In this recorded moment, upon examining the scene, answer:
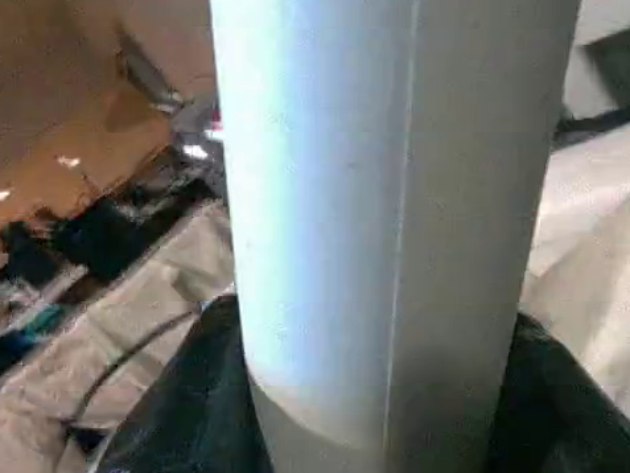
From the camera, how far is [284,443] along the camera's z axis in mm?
68

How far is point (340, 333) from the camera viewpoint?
59 millimetres

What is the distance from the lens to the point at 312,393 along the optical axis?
0.206ft

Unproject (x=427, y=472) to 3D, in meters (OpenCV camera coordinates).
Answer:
(0.015, 0.031, 0.068)

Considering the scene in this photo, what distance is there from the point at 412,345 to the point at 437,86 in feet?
0.093

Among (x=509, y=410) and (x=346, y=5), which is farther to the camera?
(x=509, y=410)

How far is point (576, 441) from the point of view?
2.31 inches

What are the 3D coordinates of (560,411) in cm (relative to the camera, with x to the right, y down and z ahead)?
(3.0, 2.1, 6.2)

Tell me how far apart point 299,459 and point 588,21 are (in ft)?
2.342

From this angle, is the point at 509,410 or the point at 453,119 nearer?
the point at 453,119

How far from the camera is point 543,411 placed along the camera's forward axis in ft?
0.212

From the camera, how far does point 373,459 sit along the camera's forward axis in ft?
0.214

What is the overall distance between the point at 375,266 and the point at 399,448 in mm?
26

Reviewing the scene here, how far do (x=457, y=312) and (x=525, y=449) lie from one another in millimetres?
23

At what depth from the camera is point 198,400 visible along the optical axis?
0.062m

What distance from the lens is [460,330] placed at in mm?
61

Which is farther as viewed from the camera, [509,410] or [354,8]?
[509,410]

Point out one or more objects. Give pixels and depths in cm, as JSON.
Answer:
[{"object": "leg", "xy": [386, 206], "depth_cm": 5.3}]
